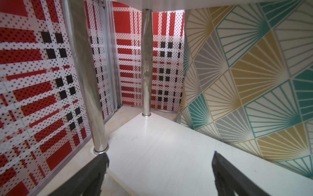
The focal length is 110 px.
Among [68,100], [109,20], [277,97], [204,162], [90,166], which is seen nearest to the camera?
[90,166]

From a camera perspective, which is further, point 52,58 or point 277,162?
point 52,58

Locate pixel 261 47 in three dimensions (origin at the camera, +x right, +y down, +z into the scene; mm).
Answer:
(164, -72, 173)

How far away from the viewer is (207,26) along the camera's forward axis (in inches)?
8.53

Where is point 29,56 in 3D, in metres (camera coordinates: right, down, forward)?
(-0.268, -0.079, 0.228)

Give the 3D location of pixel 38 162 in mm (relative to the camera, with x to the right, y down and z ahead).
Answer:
(-291, 148, 266)

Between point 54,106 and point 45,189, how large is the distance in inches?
6.80

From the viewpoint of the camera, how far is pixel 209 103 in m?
0.26

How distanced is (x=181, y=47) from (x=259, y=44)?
305 millimetres

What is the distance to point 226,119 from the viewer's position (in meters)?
0.24

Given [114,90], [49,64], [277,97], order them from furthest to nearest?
[114,90]
[49,64]
[277,97]

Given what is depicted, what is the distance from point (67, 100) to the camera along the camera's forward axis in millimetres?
321

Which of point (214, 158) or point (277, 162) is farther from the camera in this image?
point (277, 162)

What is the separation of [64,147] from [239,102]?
473mm

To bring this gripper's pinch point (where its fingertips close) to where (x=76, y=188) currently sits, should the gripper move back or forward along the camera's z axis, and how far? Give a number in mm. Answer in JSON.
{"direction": "back", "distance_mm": 30}

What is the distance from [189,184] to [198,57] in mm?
233

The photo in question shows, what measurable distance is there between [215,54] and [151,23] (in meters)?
0.16

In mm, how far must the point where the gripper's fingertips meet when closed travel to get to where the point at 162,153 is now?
156

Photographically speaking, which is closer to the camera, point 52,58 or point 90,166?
point 90,166

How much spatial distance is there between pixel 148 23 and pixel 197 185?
323mm

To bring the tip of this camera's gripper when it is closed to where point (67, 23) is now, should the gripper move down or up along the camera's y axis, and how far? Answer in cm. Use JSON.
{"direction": "up", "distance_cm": 13.9}

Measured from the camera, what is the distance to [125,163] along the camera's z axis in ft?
0.70

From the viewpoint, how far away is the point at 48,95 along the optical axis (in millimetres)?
272

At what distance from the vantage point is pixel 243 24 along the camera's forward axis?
0.597 feet

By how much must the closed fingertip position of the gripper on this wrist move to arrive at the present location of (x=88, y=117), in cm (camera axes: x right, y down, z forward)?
(-12.6, -1.5, 10.1)

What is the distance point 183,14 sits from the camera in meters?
0.40

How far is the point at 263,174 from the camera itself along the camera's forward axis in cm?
20.9
